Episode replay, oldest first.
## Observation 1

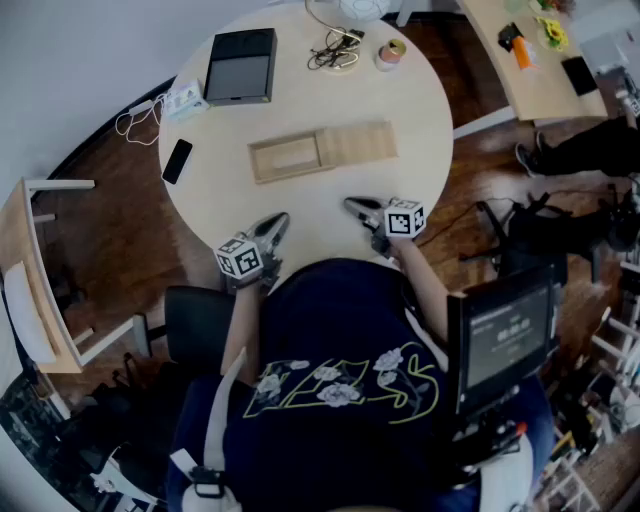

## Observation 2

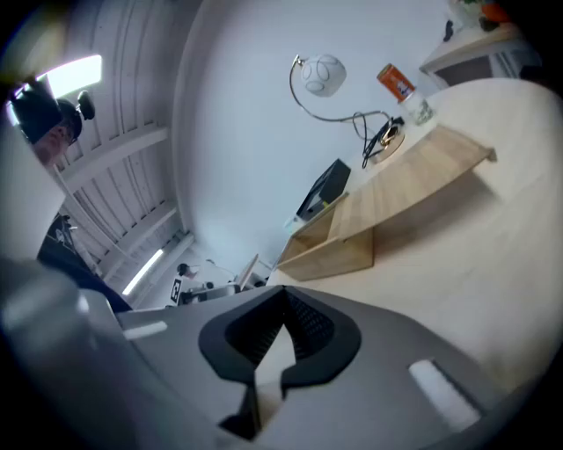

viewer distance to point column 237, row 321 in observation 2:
6 centimetres
